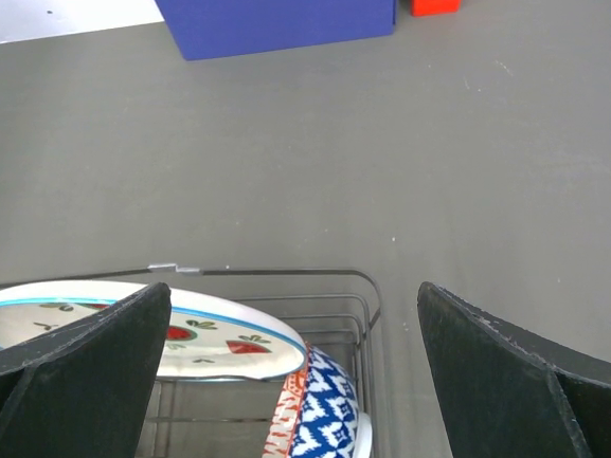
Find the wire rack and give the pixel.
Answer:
[282, 271]

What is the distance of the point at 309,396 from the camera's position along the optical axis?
23.3 centimetres

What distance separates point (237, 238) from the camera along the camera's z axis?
1.430 feet

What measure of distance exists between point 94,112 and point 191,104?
5.48 inches

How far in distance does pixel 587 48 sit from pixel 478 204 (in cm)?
24.8

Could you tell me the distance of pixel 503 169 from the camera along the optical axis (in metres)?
0.42

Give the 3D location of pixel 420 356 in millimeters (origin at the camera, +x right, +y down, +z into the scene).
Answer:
(100, 111, 356)

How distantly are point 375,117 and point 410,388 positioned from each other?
0.966 ft

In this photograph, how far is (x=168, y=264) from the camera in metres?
0.43

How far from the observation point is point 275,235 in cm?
43.0

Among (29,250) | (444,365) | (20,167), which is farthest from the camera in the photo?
(20,167)

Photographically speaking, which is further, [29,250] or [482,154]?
[29,250]

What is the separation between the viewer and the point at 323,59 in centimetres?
53.4

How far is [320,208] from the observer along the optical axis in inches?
17.19

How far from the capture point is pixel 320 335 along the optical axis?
377mm

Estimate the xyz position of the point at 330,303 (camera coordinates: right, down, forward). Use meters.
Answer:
(0.024, 0.070, 0.389)

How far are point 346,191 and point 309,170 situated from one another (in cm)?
5.0

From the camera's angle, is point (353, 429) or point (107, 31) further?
point (107, 31)
